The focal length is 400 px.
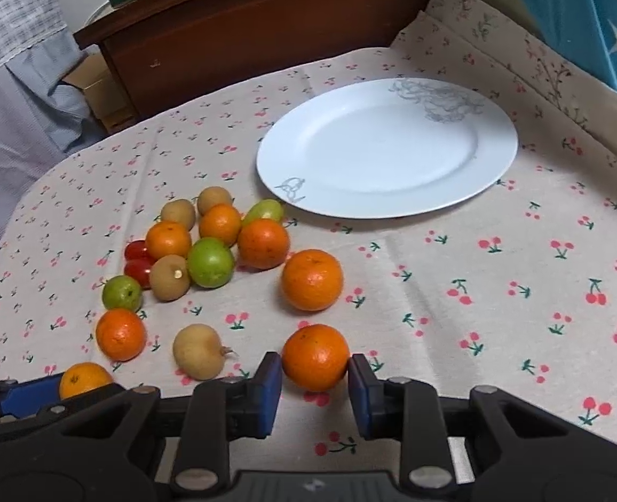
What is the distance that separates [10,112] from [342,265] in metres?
0.689

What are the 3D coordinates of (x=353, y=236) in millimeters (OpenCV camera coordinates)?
(28, -9, 247)

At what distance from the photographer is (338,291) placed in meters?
0.204

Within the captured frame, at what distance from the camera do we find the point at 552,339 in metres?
0.162

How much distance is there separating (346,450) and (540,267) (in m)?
0.141

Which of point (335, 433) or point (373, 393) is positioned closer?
point (373, 393)

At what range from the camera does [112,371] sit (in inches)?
8.63

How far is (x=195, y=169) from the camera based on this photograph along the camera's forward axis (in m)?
0.360

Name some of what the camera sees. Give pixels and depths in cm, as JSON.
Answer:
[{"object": "plate", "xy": [489, 177], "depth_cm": 23.6}]

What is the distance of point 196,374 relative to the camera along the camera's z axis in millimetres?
190

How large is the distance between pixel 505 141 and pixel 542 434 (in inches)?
9.71

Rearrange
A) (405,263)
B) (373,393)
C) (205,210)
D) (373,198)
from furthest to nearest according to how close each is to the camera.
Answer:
(205,210) → (373,198) → (405,263) → (373,393)

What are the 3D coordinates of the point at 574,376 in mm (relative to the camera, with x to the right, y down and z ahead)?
(121, 56, 145)

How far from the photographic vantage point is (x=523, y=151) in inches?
10.48

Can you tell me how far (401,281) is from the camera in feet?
0.697

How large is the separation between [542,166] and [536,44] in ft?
0.312

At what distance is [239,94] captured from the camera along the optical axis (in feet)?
1.489

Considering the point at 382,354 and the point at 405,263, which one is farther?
the point at 405,263
